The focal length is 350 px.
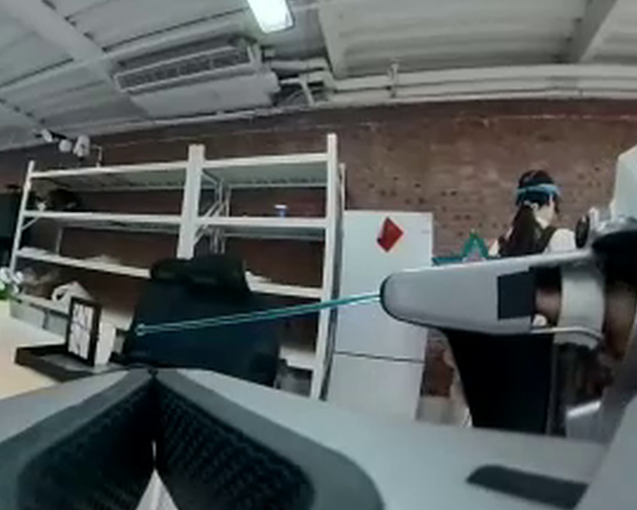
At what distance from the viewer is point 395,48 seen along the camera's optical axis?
108.85 inches

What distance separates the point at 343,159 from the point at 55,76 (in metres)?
2.940

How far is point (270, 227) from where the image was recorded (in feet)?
7.943

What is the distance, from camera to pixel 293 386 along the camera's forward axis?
8.460 ft

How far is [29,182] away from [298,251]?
9.011ft

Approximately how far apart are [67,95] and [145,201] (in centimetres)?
163.2

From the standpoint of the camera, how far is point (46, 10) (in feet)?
5.432

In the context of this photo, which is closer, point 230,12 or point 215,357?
point 215,357

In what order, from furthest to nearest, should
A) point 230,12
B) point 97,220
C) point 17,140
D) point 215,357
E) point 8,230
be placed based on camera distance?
1. point 17,140
2. point 8,230
3. point 97,220
4. point 230,12
5. point 215,357

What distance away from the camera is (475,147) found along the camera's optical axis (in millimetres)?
2885

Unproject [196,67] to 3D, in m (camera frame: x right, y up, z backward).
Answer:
(-0.836, 1.454, -2.417)

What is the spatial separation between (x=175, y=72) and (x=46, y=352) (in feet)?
8.250

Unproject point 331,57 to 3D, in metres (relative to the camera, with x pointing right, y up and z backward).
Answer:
(0.187, 1.433, -2.541)

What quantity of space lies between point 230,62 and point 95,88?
174.3 cm

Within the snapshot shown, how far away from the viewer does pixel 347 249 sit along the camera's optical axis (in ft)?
7.596

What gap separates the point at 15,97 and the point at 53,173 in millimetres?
1479

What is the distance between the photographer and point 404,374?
2.250m

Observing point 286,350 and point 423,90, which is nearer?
point 286,350

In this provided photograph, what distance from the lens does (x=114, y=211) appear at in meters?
3.195

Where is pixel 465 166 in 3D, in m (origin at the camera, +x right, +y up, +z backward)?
(1.156, 0.633, -2.880)

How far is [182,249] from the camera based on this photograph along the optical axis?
2.395 meters

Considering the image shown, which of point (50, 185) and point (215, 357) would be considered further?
point (50, 185)

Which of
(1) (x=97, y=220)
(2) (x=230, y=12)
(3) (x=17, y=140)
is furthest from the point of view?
(3) (x=17, y=140)
